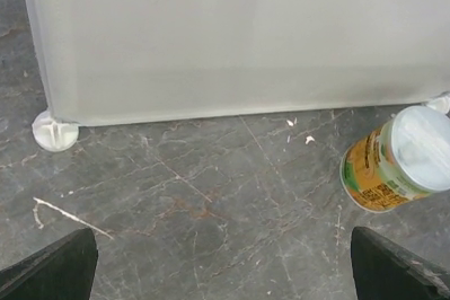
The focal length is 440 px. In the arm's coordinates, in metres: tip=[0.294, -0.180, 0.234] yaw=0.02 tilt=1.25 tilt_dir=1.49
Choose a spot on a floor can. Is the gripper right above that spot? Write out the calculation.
Floor can: at (404, 158)
Going straight down, the gripper lands at: (146, 297)
Gap right in the image ~ 0.191 m
Gap up in the image ~ 0.104 m
Image right, in the arm's axes = (cos(yaw), sin(yaw)) = (cos(0.02), sin(0.02)) = (1.000, 0.020)
Image up, in the arm's axes = (-sin(yaw), cos(yaw)) = (-0.020, 1.000)
Move = gap right * image right + gap up * image up = 0.191 * (1.000, 0.020) + 0.104 * (-0.020, 1.000) = (0.189, 0.108) m
Target = tip + move = (0.294, -0.180) + (0.189, 0.108) = (0.483, -0.072) m
Distance to move = sqrt(0.189**2 + 0.108**2) = 0.218 m
Lined up (within 0.02 m)? 0.218 >= 0.02, so no
